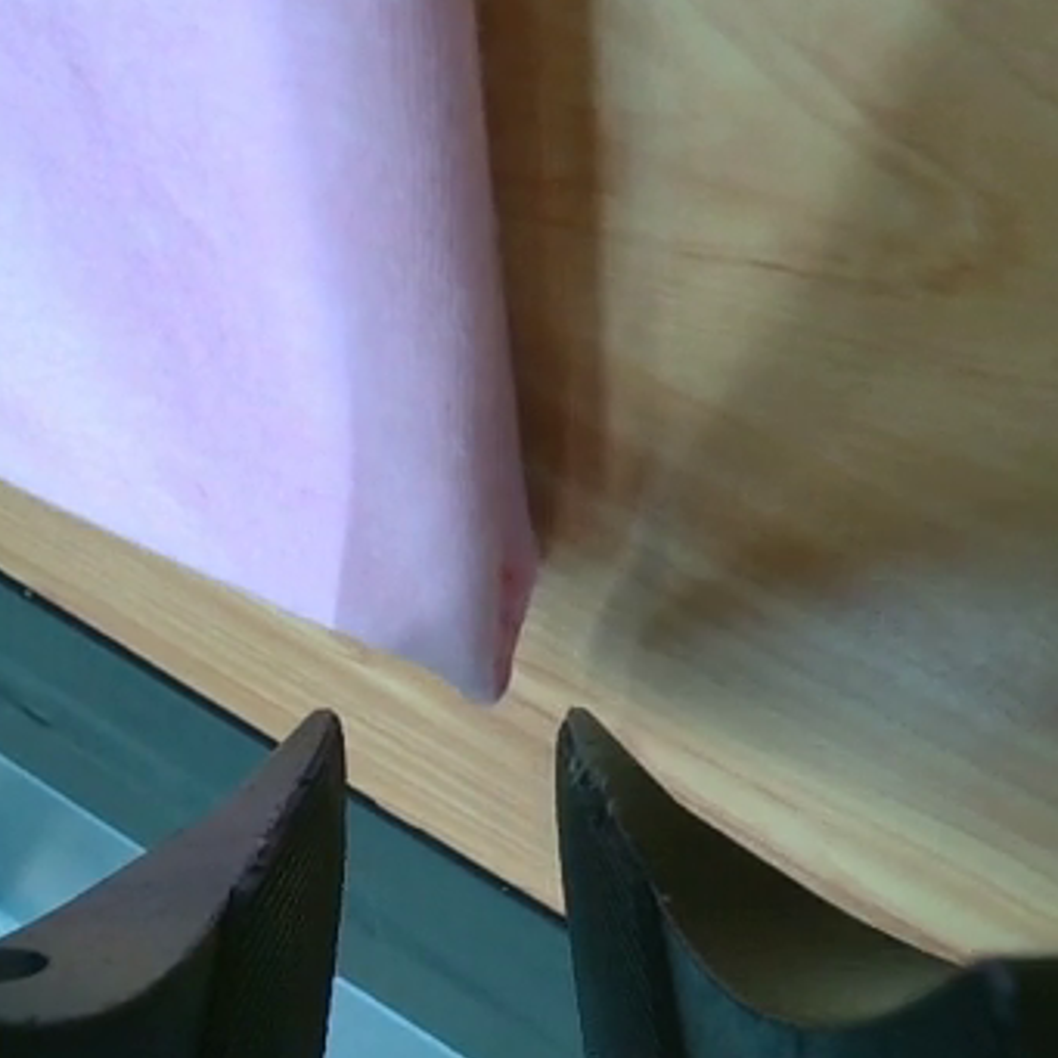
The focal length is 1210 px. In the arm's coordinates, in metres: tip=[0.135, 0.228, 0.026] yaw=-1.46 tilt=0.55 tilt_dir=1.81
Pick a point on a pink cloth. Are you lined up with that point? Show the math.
Pink cloth: pixel (57, 153)
Spot straight below the gripper: (521, 641)
Error right in the image: about -0.052 m
Error up in the image: about 0.060 m
Image right, in the arm's axes = (cos(yaw), sin(yaw)) = (cos(-1.46), sin(-1.46)) = (0.111, -0.994)
Image up, in the arm's axes = (-sin(yaw), cos(yaw)) = (0.994, 0.111)
Move = error right * image right + error up * image up = -0.052 * (0.111, -0.994) + 0.060 * (0.994, 0.111) = (0.054, 0.058) m
Target = tip + move = (0.135, 0.228) + (0.054, 0.058) = (0.189, 0.286) m
Length of the move = sqrt(0.054^2 + 0.058^2) = 0.079 m
Lined up (within 0.02 m)? 0.079 >= 0.02, so no
